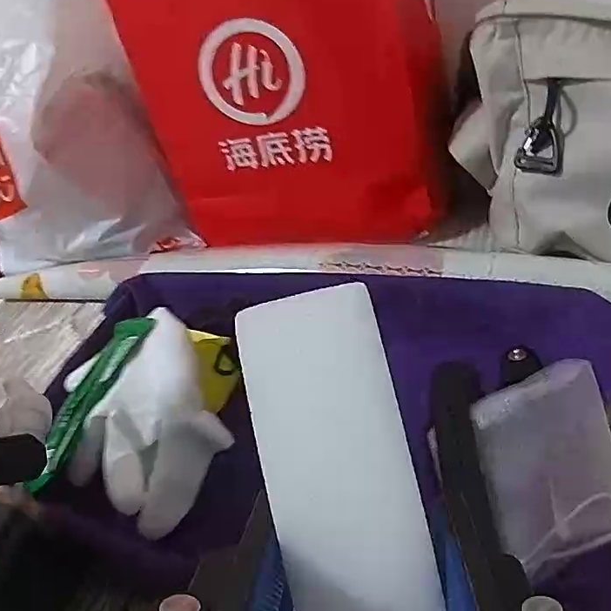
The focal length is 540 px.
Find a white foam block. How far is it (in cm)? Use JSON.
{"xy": [328, 425], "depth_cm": 11.1}
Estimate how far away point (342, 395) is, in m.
0.11
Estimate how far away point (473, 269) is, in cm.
32.0
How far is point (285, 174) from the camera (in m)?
0.40
